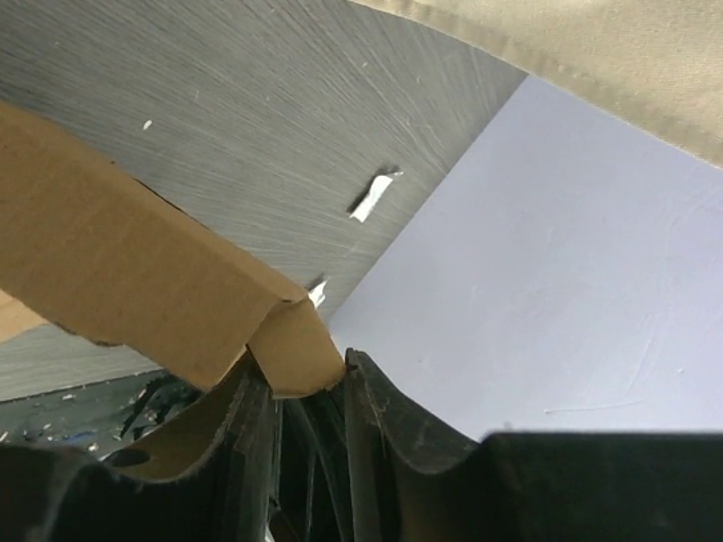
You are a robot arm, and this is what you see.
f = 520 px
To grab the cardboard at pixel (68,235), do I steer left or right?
It's left for the cardboard at pixel (68,235).

